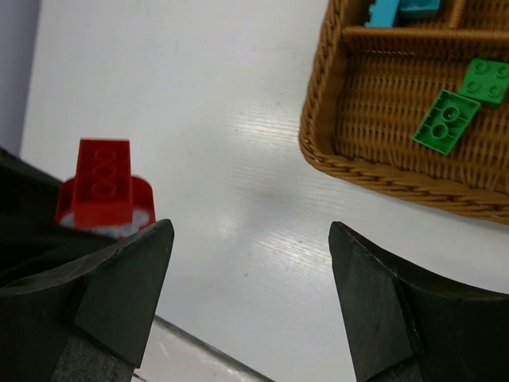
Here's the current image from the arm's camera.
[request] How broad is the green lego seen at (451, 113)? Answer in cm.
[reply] 3.2
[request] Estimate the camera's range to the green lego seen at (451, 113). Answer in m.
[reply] 0.265
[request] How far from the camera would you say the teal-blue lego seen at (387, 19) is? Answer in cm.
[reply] 27.6
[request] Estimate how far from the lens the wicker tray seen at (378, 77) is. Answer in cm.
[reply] 30.9
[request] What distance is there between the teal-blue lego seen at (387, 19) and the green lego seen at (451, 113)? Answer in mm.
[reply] 101
